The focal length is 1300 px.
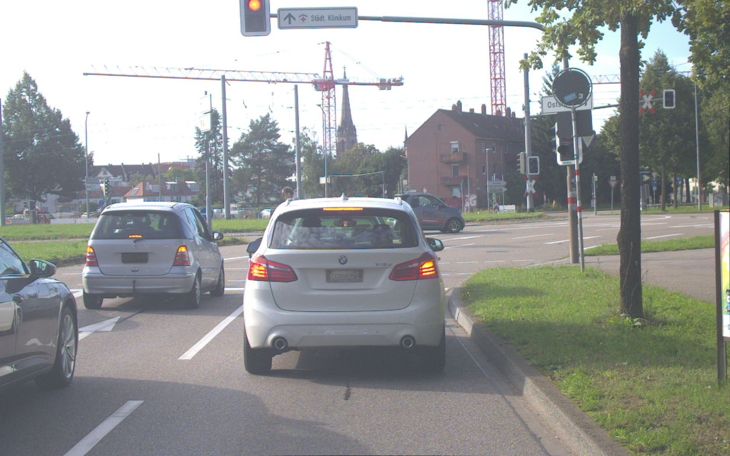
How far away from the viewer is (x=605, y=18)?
14284mm

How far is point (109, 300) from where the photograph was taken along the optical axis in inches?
744

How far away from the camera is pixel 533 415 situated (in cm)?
944

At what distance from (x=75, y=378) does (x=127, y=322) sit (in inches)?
249

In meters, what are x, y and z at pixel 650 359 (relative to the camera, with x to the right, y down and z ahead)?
(2.39, 1.13, 10.84)

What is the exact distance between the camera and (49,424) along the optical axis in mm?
9010

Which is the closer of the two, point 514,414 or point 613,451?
point 613,451

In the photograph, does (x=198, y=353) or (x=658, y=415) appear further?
(x=198, y=353)

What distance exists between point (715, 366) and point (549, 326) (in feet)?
10.9

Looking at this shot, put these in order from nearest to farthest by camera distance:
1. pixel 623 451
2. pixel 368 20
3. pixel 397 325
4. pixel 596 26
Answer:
pixel 623 451 → pixel 397 325 → pixel 596 26 → pixel 368 20

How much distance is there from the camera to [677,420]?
7969 millimetres

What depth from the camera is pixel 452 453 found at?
26.2ft

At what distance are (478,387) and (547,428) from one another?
6.69ft

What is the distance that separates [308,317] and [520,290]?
8378mm

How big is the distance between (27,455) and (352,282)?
3.68 meters

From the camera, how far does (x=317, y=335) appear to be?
1085cm

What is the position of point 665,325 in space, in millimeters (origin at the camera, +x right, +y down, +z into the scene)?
(3019, 1011, 12994)

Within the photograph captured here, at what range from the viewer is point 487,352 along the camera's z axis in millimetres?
13318

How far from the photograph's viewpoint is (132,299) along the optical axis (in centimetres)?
1856

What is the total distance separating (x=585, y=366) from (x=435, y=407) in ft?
4.64

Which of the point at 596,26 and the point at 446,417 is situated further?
the point at 596,26

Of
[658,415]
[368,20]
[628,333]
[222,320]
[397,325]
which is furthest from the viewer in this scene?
[368,20]

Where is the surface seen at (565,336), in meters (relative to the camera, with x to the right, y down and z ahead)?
(1.97, 1.08, 12.62)
